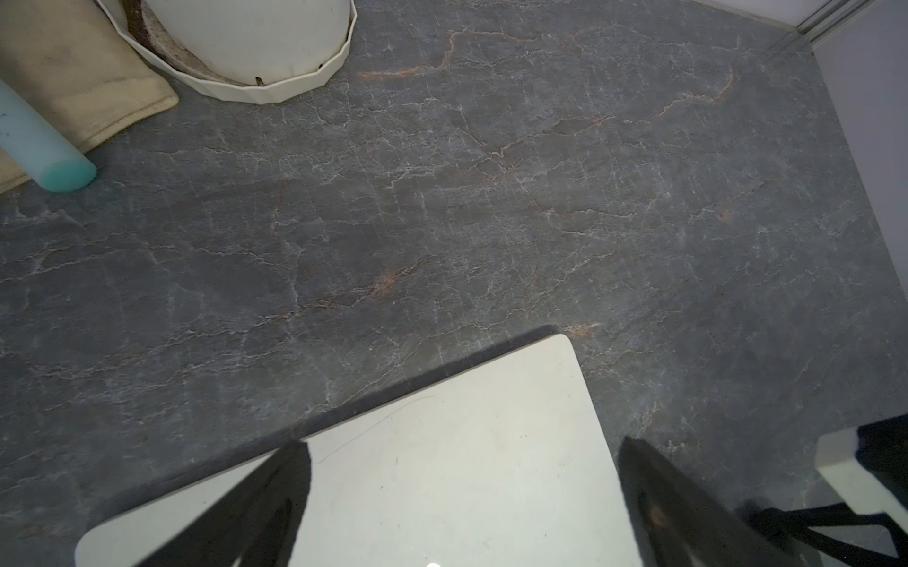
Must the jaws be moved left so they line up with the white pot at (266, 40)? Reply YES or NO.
YES
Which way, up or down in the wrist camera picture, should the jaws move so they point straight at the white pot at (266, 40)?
Up
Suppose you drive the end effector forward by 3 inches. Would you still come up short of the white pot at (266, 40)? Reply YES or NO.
YES
